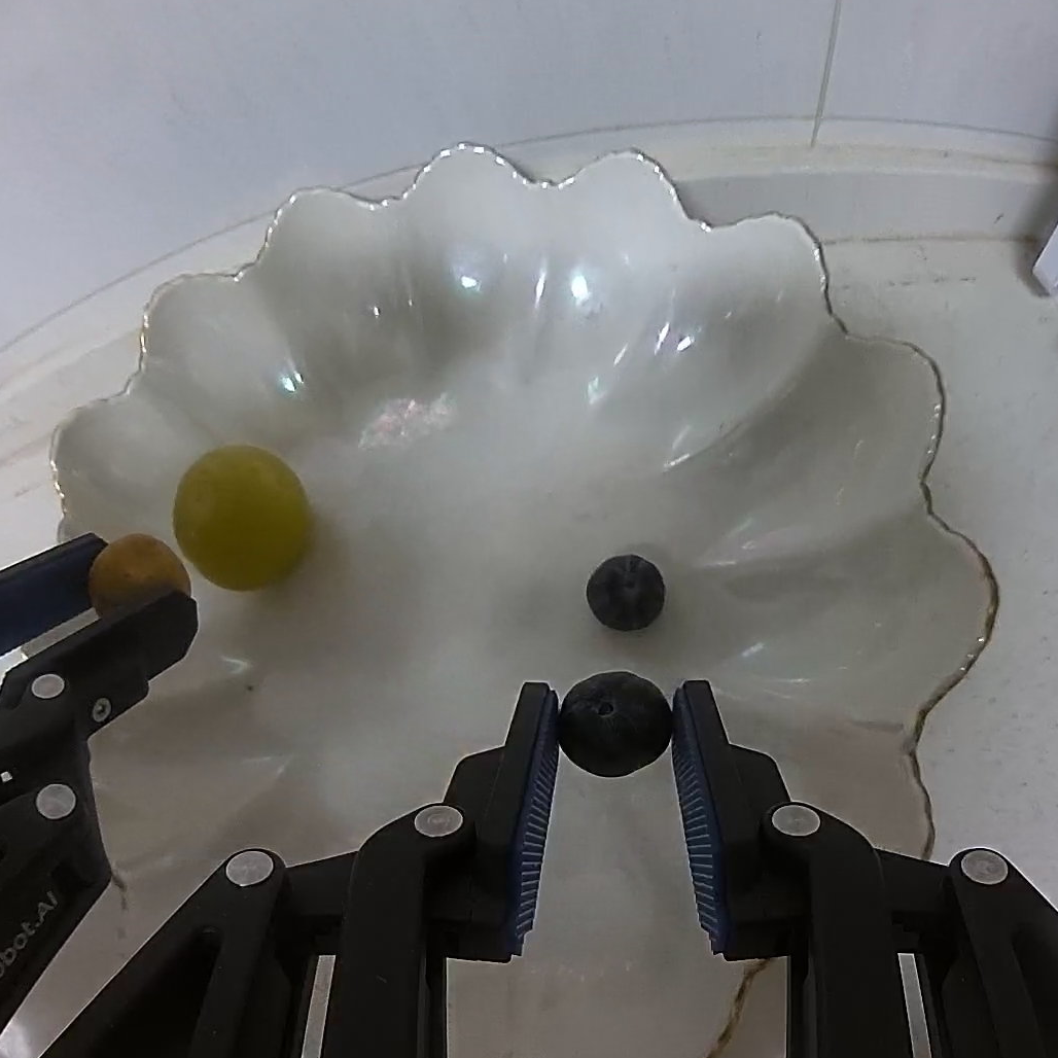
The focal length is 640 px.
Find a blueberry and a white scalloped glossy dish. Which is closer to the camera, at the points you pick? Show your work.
Blueberry: at (613, 715), depth ≈ 11.5 cm
White scalloped glossy dish: at (504, 381), depth ≈ 22.5 cm
Comparison: 11.5 < 22.5
Closer to the camera: blueberry
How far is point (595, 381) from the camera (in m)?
0.22
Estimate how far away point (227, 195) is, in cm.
19.1
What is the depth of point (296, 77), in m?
0.16
